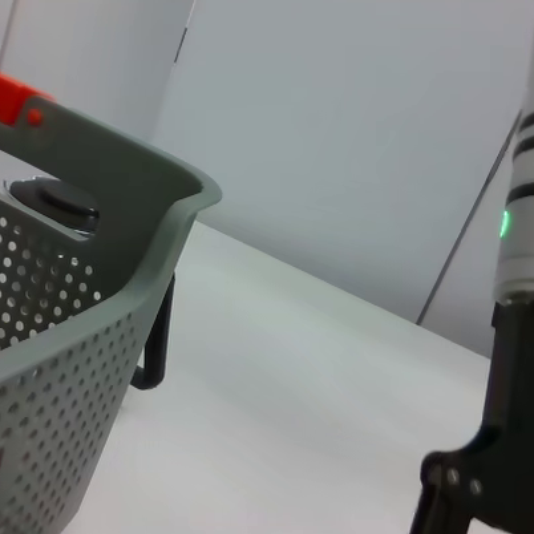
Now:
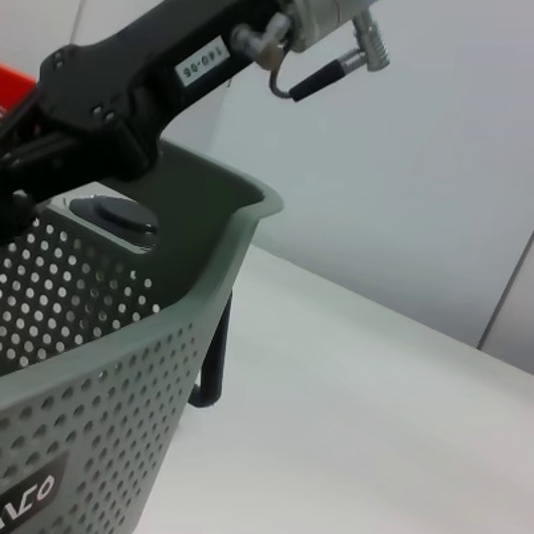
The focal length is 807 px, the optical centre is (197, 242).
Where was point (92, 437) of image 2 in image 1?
[28, 432]
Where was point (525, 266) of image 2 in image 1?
[462, 243]
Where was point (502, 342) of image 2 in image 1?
[440, 316]
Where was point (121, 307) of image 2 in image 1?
[62, 294]
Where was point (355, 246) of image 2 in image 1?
[300, 223]
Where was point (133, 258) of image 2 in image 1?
[74, 245]
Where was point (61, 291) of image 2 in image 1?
[1, 277]
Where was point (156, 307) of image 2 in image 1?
[97, 294]
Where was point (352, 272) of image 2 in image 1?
[297, 249]
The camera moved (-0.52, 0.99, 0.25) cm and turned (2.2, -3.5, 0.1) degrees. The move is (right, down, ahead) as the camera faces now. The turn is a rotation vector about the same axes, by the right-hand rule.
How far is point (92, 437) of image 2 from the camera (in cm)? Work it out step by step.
Match in image 1: (28, 432)
Lens distortion: small
Corrected for the turn = (28, 432) rotated by (-2.2, 3.5, -0.1) degrees = (78, 463)
Disparity in y = 463 - 437 = 26 px
Pixels from centre = 463 - 242 = 221 px
Depth = (focal length * move down - pixels from centre * move ahead) / disparity = (807 * 0.99 - 221 * 0.25) / 26 = (798.93 - 55.25) / 26 = 743.68 / 26 = 28.6 cm
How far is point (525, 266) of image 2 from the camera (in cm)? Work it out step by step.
Match in image 1: (462, 243)
Lens distortion: small
Corrected for the turn = (462, 243) rotated by (-2.2, 3.5, -0.1) degrees = (518, 274)
Disparity in y = 274 - 266 = 8 px, too small to triangulate
Depth by eye: about 92.2 cm
